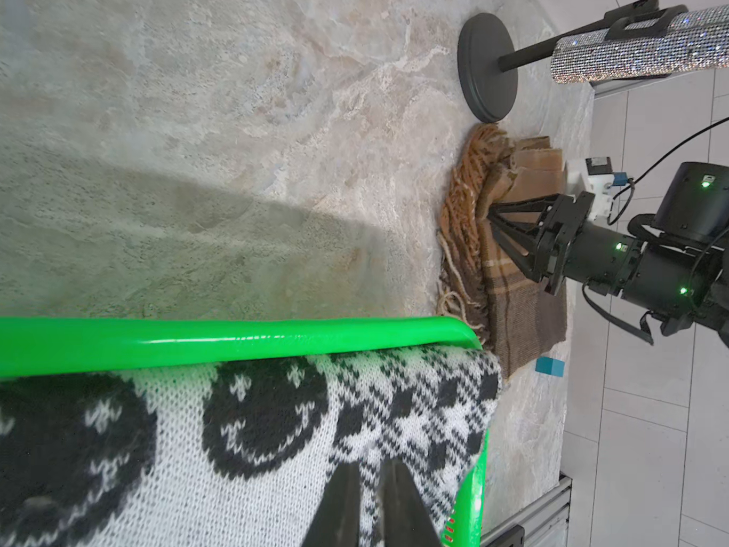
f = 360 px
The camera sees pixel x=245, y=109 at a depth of two hundred forty-two millimetres.
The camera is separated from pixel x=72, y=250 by one hundred ninety-two millimetres.
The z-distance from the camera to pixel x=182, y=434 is one hundred forty-five millimetres.
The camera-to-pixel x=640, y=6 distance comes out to three hundred eleven millimetres.
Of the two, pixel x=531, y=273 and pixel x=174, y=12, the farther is pixel x=531, y=273.
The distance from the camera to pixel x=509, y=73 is four hundred twenty-seven millimetres.
